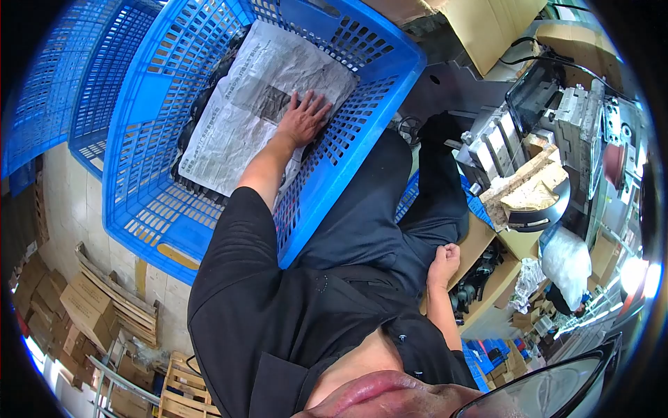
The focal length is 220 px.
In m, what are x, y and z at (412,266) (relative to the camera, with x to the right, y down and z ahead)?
(0.199, 0.133, 0.478)

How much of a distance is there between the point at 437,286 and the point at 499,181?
326mm

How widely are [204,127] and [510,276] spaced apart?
1269 mm

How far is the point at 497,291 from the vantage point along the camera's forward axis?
67.4 centimetres

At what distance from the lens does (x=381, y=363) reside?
0.195 metres

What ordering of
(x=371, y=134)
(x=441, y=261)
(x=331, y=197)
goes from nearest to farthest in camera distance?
(x=371, y=134)
(x=331, y=197)
(x=441, y=261)

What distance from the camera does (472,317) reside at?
2.373ft

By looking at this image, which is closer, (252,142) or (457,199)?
(457,199)

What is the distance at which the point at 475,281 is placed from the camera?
2.342 ft

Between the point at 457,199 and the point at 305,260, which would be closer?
the point at 305,260

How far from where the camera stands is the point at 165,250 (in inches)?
40.53

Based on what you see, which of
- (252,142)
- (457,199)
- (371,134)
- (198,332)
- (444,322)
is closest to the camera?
(198,332)

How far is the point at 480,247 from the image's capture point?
517 millimetres

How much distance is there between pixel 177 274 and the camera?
1.274 ft

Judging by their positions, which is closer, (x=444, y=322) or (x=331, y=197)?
(x=331, y=197)

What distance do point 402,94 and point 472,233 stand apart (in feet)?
1.590

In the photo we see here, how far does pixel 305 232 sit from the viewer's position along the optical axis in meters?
0.387

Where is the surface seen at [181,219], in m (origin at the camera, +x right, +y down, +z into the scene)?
(-0.434, 0.023, 0.523)

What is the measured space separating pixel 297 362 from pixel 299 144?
20.18 inches

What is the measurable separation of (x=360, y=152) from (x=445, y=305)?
0.411 metres

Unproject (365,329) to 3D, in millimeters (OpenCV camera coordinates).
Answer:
(40, 131, 210)

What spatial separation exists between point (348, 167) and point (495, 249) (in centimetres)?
70.4

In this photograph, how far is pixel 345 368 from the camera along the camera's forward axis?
0.175m
